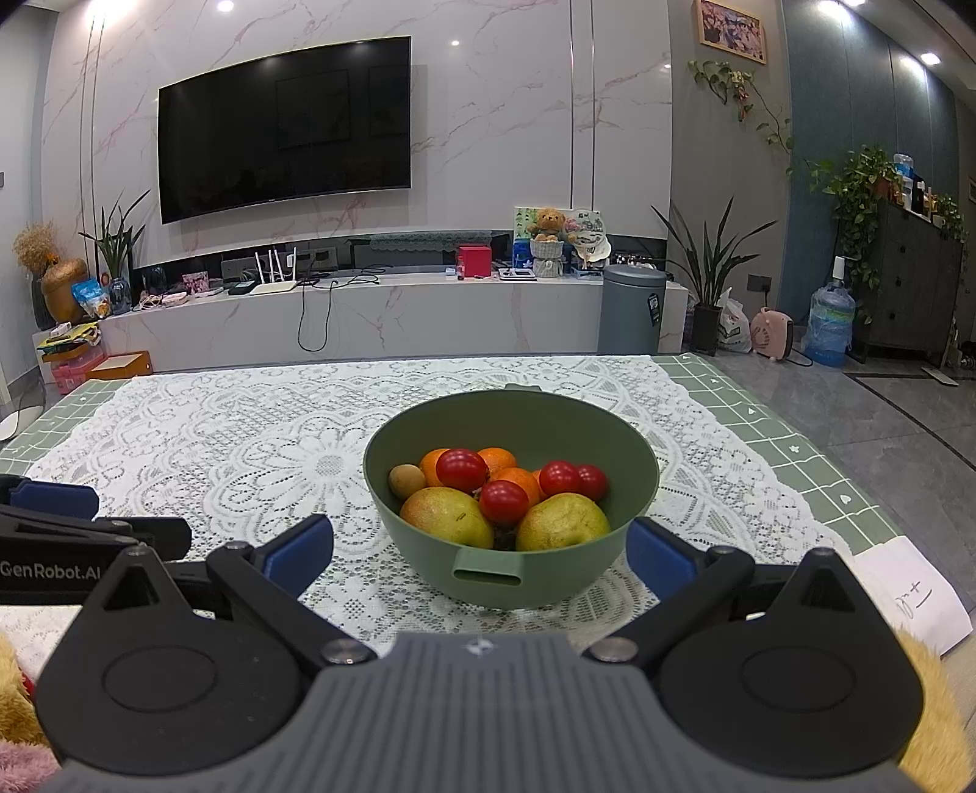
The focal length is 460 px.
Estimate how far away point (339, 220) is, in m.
1.829
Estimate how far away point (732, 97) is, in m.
1.633
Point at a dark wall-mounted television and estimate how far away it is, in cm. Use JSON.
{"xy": [320, 119], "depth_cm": 154.4}
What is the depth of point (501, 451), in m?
0.367
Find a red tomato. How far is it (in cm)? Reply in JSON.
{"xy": [462, 469], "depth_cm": 31.0}
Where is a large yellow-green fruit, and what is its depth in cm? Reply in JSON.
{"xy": [567, 518], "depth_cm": 26.9}
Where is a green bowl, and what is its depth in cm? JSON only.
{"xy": [543, 427], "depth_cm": 38.3}
